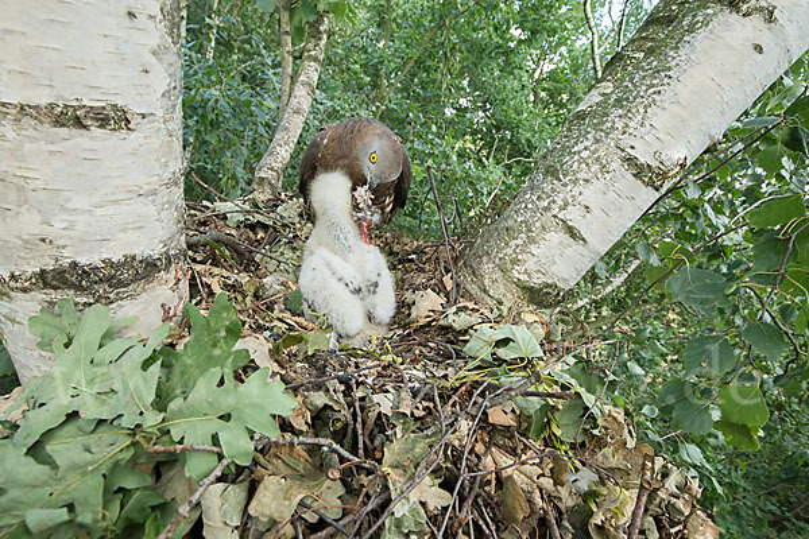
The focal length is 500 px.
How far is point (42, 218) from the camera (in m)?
0.400
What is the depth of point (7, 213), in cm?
39.6
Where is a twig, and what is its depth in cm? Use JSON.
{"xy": [673, 271], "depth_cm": 59.0}
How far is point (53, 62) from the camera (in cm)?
37.7
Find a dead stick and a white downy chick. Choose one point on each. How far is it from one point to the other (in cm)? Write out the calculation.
Dead stick: pixel (445, 236), depth ~ 72.2 cm
White downy chick: pixel (344, 266), depth ~ 79.4 cm
Gap in the image plane ~ 15.9 cm
Depth gap = 79.4 - 72.2 = 7.2 cm
Distance = sqrt(gap in the image plane**2 + depth gap**2) = sqrt(15.9**2 + 7.2**2) = 17.5 cm
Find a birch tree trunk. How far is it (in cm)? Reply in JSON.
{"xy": [294, 111], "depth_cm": 113.4}
